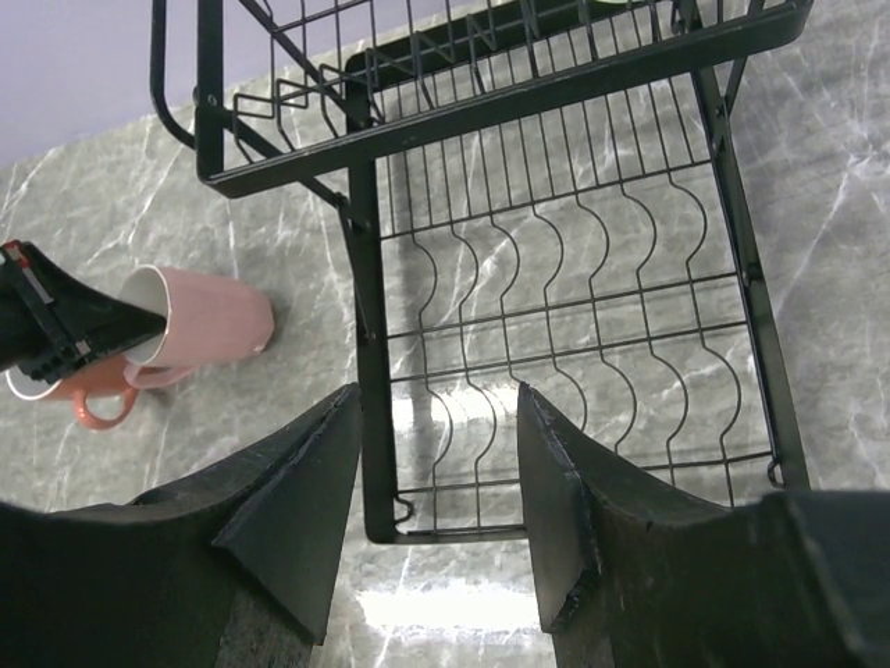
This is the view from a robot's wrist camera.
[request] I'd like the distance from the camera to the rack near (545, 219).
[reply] approximately 0.46 m
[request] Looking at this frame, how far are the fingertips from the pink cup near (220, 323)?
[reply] approximately 0.37 m
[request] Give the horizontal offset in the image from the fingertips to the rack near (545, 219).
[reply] right: 0.08 m
